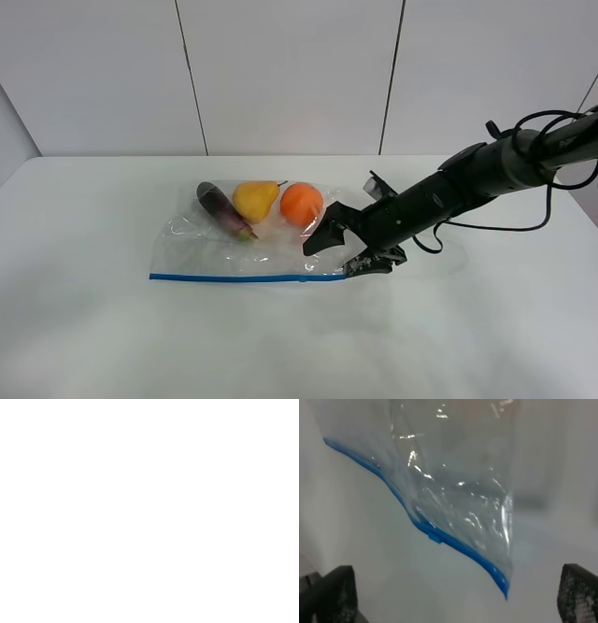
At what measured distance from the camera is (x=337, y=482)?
356 millimetres

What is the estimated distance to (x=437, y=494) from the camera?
225 millimetres

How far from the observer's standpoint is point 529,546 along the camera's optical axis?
17.4 centimetres

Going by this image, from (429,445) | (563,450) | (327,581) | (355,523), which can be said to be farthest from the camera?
(355,523)

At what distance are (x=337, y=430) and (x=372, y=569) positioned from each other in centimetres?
16.6

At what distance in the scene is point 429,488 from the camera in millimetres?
229

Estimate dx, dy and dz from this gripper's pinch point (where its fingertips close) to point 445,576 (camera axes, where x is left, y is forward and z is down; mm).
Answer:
(6, 123, 26)

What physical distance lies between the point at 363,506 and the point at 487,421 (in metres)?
0.20

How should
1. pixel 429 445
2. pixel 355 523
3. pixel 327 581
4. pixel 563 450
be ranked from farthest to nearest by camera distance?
pixel 355 523
pixel 429 445
pixel 563 450
pixel 327 581

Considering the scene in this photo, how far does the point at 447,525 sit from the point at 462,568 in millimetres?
37

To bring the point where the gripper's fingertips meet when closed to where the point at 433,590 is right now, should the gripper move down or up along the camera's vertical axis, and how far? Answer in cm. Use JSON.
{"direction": "down", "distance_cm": 4.3}

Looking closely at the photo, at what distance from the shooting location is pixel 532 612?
18.5cm

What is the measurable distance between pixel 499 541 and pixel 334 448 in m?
0.24

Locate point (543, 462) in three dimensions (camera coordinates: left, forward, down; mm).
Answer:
(-51, 155, -26)

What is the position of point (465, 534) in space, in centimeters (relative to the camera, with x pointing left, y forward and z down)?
(-1.2, 21.2, 1.7)

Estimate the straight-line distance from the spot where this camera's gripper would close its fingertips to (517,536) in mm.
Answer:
73

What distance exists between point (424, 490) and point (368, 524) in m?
0.12

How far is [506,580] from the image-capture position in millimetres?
195

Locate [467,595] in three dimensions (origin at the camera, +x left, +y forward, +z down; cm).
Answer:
(-1.5, 22.8, 6.7)

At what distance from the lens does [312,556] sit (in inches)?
19.96

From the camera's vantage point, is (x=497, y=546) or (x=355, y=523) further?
(x=355, y=523)

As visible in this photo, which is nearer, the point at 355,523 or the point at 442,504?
the point at 442,504

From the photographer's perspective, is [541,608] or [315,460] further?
[315,460]

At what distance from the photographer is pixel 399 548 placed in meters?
0.29

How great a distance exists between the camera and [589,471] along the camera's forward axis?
139 millimetres

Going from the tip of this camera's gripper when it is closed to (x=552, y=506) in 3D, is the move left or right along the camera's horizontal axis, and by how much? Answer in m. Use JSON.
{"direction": "right", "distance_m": 0.054}

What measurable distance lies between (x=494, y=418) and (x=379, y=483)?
15.3 cm
